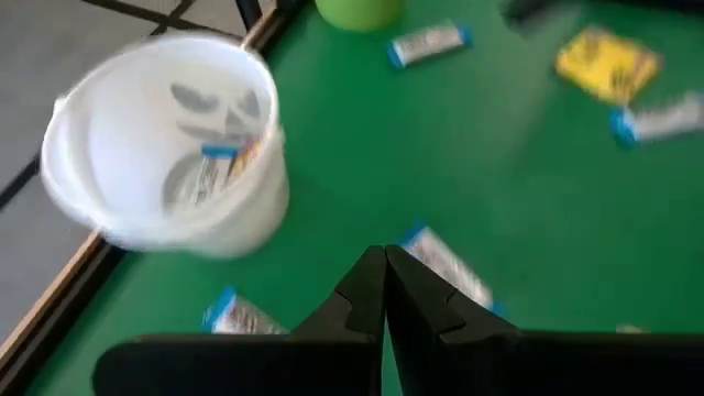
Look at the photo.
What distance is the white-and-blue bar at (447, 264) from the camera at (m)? About 0.275 m.
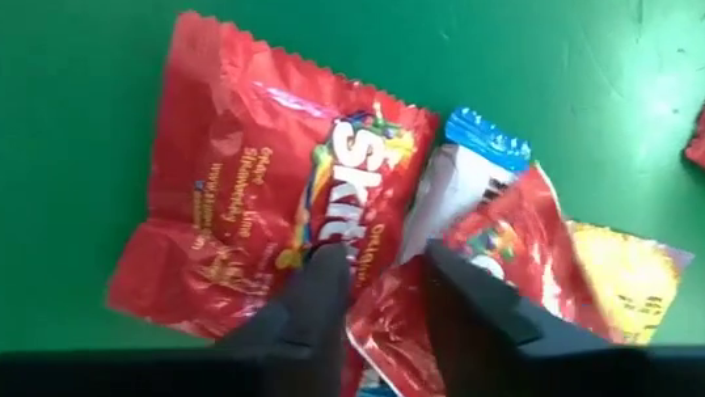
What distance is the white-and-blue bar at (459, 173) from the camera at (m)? About 0.117 m.
